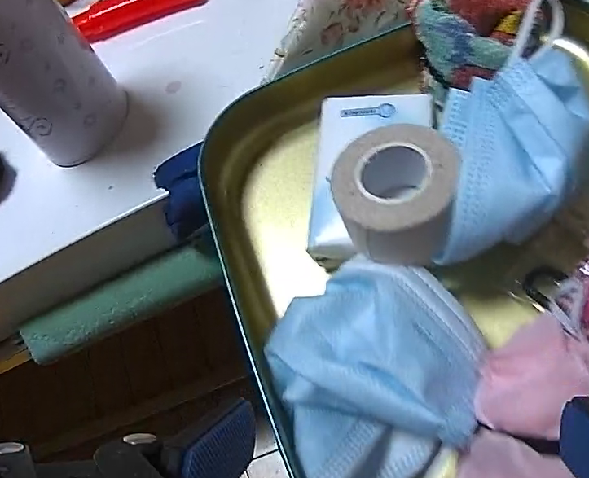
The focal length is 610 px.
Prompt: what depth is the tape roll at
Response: roughly 19.8 centimeters

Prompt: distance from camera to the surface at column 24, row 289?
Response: roughly 33.8 centimeters

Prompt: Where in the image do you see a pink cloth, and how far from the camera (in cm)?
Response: column 527, row 396, 16.9 centimeters

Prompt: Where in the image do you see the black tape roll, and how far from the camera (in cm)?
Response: no black tape roll in this image

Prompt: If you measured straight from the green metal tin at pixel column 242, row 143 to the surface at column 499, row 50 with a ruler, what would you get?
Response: roughly 12.8 centimeters

